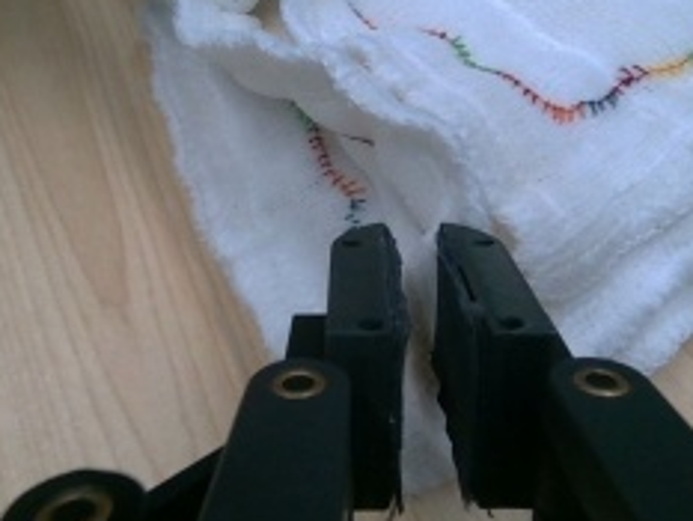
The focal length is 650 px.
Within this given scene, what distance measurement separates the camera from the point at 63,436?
0.131 meters

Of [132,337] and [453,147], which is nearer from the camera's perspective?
[453,147]

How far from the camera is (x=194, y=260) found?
5.84 inches

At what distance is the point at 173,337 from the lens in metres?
0.141

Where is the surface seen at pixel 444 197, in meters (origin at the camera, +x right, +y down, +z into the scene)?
(0.016, -0.010, 0.106)

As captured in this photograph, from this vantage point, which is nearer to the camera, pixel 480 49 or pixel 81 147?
pixel 480 49

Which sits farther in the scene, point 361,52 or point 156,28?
point 156,28

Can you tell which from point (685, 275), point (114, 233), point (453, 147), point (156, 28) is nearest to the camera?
point (453, 147)

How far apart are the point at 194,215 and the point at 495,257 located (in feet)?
0.282

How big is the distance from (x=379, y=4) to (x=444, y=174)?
59 mm

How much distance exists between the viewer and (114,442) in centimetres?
13.1

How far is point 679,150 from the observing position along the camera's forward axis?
0.382 feet

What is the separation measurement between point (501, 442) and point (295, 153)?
0.288 feet

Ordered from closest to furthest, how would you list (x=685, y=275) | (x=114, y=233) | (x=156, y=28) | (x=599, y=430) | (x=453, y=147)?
(x=599, y=430) → (x=453, y=147) → (x=685, y=275) → (x=114, y=233) → (x=156, y=28)

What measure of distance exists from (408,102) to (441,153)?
0.015 meters

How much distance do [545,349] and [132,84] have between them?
0.458 ft

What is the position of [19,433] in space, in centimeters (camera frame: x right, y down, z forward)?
(-6.5, 3.4, 13.1)

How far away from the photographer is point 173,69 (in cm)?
16.8

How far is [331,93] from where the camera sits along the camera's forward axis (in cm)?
11.4

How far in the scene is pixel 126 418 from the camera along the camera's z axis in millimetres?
133

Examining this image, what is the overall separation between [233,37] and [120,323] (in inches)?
2.60

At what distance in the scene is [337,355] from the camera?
0.074 metres

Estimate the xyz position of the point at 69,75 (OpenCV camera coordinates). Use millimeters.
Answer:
(-74, -50, 172)
